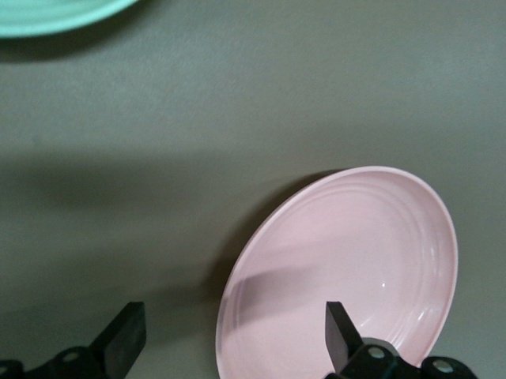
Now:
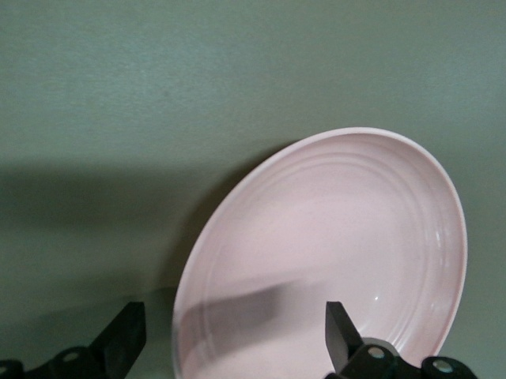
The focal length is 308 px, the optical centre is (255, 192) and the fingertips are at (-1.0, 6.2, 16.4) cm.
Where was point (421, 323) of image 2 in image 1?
[418, 322]
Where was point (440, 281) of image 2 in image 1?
[434, 287]
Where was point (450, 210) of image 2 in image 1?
[443, 229]
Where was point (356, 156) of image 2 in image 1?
[360, 185]
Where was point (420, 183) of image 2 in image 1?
[417, 206]
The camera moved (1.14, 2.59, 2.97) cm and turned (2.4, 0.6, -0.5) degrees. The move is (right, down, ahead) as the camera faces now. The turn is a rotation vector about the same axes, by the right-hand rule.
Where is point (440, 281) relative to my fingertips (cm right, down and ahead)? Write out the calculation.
In image 1: (434, 287)
Lens distortion: small
Corrected for the turn = (434, 287) rotated by (-2.4, -0.6, 0.5) degrees = (431, 302)
Disparity in y = 302 - 281 = 21 px
Pixels from centre = 302 - 192 = 110 px
Depth = (focal length * move down - pixels from centre * move ahead) / disparity = (308 * 2.59 - 110 * 2.97) / 21 = (797.72 - 326.7) / 21 = 471.02 / 21 = 22.4 cm
Right of the camera ≈ 13.7 cm
Down from the camera ≈ 6.5 cm
Offset = (right, down, depth) - fingertips = (13.7, 6.5, 22.4) - (-1.0, 6.2, 16.4) = (14.7, 0.3, 6.0) cm
Would the fingertips close on that exact spot? no
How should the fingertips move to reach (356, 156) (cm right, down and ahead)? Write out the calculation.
In image 1: (360, 185)
Lens distortion: small
Corrected for the turn = (360, 185) rotated by (-2.4, -0.6, 0.5) degrees = (356, 199)
Disparity in y = 199 - 156 = 43 px
Pixels from centre = 199 - 192 = 7 px
Depth = (focal length * move down - pixels from centre * move ahead) / disparity = (308 * 2.59 - 7 * 2.97) / 43 = (797.72 - 20.79) / 43 = 776.93 / 43 = 18.1 cm
Right of the camera = (x - centre x) * depth / focal length = (356 - 255) * 18.1 / 308 = 5.9 cm
Down from the camera = (y - centre y) * depth / focal length = (156 - 192) * 18.1 / 308 = -2.1 cm
Offset = (right, down, depth) - fingertips = (5.9, -2.1, 18.1) - (-1.0, 6.2, 16.4) = (6.9, -8.3, 1.7) cm
Would the fingertips close on that exact spot? no
